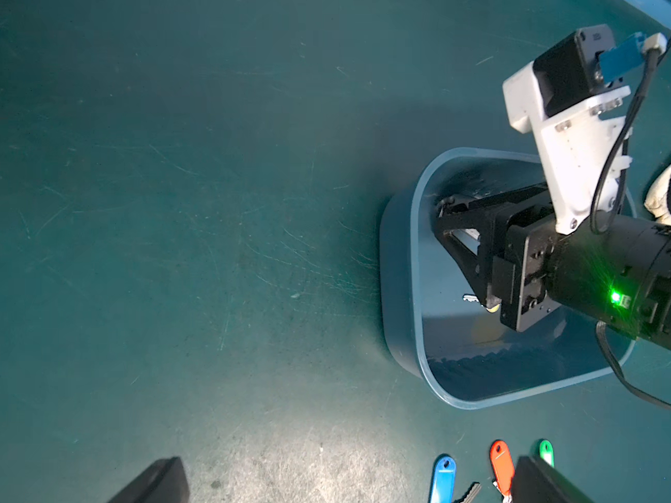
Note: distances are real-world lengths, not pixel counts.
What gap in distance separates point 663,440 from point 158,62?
0.657m

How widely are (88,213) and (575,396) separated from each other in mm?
458

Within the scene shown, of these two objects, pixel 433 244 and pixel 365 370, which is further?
pixel 433 244

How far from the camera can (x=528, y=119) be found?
0.176 m

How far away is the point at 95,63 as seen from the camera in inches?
8.30

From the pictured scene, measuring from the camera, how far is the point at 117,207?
212mm

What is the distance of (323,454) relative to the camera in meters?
0.253

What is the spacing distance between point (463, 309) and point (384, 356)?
0.086 m

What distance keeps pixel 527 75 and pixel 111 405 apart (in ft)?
0.930

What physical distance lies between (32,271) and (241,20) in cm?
19.3

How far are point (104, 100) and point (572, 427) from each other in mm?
489

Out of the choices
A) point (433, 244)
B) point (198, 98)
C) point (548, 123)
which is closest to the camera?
point (548, 123)

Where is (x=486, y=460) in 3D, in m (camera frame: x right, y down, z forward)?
(0.139, 0.180, 0.309)

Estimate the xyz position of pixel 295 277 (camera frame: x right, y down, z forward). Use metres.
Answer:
(-0.028, 0.018, 0.249)

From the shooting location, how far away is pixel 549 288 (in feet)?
0.643

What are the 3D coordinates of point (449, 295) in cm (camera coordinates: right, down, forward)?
(10.0, 3.7, 29.7)

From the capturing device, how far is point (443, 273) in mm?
295

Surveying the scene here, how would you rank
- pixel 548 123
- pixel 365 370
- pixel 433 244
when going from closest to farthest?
pixel 548 123, pixel 365 370, pixel 433 244

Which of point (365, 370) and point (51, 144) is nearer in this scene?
point (51, 144)

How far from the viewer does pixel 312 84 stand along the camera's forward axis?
0.259m

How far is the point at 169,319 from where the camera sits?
0.219 meters

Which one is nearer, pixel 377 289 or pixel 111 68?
pixel 111 68

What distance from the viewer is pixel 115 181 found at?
212mm
